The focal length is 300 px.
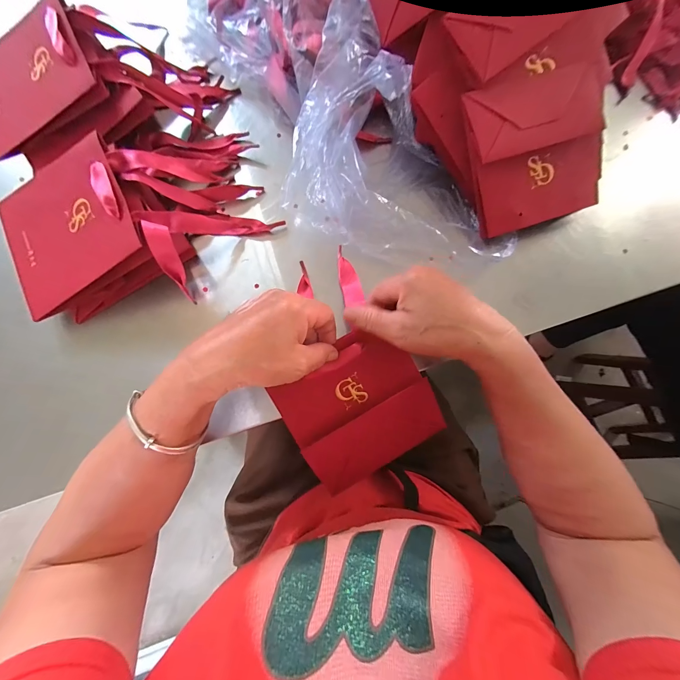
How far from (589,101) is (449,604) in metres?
0.47

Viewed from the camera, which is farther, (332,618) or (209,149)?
(209,149)

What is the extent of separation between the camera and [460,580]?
201mm

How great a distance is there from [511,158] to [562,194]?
6.9cm

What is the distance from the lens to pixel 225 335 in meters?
0.21

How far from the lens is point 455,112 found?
0.31 meters

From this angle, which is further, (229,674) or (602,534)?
(602,534)

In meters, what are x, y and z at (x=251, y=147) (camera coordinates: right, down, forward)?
(-0.106, -0.230, 0.353)

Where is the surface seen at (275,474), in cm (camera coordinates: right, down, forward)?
(-9.2, 19.2, 42.4)

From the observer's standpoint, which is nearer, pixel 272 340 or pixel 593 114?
pixel 272 340

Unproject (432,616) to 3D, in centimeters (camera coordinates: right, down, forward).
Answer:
(5.9, 17.6, 18.8)

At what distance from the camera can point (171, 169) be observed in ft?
1.05

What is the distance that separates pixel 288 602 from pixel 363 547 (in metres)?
0.06

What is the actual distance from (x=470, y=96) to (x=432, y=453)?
1.402 ft

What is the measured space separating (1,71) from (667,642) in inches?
28.78

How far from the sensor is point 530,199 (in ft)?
1.04

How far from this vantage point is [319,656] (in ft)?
0.62

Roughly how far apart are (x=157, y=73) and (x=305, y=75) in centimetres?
20.6

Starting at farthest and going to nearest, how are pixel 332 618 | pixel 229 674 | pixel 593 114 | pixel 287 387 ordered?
pixel 593 114, pixel 287 387, pixel 332 618, pixel 229 674

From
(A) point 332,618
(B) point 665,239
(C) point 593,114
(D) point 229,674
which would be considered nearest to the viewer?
(D) point 229,674

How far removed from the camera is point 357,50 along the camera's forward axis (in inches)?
11.95

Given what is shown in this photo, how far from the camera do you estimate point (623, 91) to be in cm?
39.2

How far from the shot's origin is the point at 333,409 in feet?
0.96
